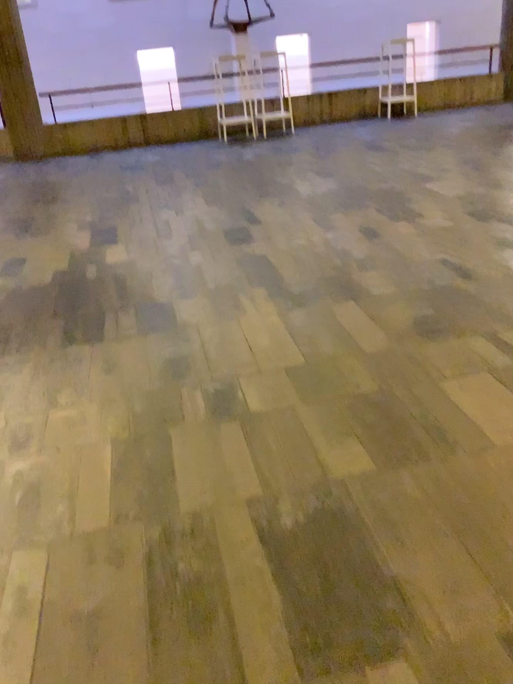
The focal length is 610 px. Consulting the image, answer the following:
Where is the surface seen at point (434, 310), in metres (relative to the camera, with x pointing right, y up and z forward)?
(0.87, 0.15, 2.98)

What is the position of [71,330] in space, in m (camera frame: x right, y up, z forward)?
(-0.93, 0.06, 3.07)

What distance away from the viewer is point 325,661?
1328 mm

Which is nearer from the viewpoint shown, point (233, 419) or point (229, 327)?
point (233, 419)

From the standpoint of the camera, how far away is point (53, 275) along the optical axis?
385 cm

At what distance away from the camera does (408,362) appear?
251 centimetres

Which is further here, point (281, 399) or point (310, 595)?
point (281, 399)

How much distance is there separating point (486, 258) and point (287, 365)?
174 cm

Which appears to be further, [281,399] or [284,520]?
[281,399]

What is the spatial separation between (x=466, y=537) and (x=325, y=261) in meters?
2.39

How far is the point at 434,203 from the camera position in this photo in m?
4.60

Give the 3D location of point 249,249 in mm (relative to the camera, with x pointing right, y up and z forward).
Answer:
(-42, 618, 4104)

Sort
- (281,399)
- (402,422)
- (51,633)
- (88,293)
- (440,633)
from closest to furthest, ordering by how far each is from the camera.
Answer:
(440,633), (51,633), (402,422), (281,399), (88,293)

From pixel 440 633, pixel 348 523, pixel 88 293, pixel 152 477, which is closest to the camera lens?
pixel 440 633

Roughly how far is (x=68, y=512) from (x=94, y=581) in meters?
0.31

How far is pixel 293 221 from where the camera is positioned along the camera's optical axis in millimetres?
4600

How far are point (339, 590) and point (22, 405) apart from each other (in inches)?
59.5

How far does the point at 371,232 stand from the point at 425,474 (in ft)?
8.57

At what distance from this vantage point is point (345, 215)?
15.0ft

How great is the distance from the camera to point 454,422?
208 cm

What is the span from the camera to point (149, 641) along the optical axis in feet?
4.62

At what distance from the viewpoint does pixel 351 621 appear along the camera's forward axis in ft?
4.61

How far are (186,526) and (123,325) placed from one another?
60.9 inches
